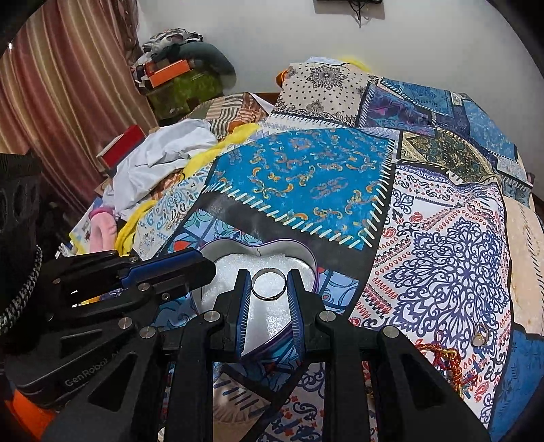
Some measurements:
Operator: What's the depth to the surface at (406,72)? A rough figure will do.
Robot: 786 millimeters from the camera.
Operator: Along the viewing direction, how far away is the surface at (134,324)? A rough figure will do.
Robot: Looks like 68 millimeters.
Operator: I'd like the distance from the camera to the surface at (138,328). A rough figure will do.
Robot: Somewhere near 70 millimeters.
